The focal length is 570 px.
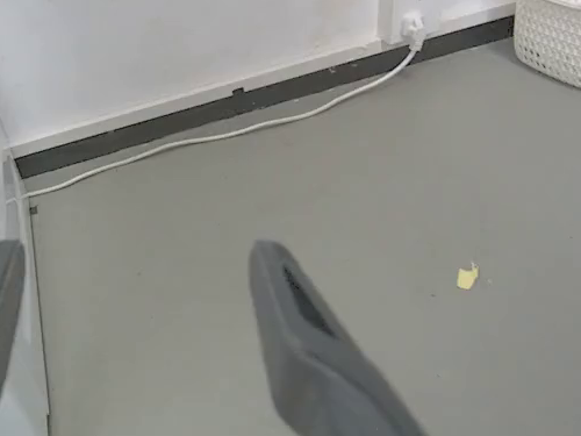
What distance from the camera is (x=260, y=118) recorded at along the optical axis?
1.001 metres

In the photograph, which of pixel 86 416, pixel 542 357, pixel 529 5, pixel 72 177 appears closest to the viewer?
pixel 86 416

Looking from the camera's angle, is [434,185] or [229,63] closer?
[434,185]

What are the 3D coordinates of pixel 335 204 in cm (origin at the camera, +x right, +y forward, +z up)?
(5.7, 84.3, 2.0)

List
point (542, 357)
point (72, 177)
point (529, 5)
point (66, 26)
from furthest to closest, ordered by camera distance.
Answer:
point (529, 5) → point (72, 177) → point (66, 26) → point (542, 357)

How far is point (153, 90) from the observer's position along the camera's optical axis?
3.025 feet

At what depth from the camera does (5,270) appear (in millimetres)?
92

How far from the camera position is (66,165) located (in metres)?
0.930

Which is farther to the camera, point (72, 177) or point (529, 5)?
point (529, 5)

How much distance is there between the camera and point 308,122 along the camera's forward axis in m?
0.993

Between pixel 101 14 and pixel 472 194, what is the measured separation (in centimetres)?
57.9

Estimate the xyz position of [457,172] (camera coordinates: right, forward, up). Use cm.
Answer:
(22.1, 88.7, 6.3)

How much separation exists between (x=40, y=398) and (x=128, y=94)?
1.761ft

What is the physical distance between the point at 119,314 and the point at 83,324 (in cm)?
4.8

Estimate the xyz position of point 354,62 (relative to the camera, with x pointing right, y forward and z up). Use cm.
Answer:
(10.2, 103.4, 26.5)

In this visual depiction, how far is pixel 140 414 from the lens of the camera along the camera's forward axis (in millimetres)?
590

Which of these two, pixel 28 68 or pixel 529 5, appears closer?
pixel 28 68

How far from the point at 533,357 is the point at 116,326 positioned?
17.69 inches

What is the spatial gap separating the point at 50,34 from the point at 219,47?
0.271 metres

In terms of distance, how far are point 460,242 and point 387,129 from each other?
258 millimetres

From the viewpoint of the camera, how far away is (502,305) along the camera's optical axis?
0.711 meters

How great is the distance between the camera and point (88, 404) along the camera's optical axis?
1.960 feet

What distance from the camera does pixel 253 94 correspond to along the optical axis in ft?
3.260
